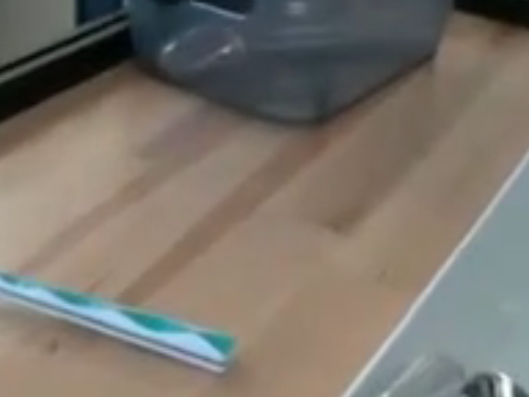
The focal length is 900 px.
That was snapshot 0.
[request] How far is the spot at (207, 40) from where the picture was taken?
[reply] 473 mm
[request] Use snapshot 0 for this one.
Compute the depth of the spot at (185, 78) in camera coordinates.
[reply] 491 mm
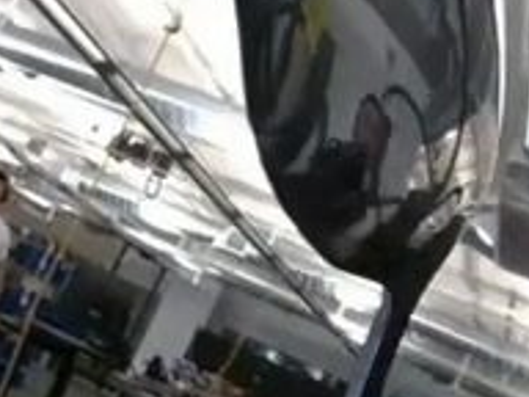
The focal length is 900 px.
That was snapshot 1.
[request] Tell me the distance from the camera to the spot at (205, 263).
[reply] 5655 mm
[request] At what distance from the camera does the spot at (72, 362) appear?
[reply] 5571 mm
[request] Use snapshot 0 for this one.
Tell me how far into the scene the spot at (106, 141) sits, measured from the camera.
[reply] 436 mm
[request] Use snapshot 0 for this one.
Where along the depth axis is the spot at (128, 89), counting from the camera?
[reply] 492 mm
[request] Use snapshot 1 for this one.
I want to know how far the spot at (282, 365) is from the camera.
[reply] 5449 mm
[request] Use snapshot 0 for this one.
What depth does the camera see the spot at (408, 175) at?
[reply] 439 mm
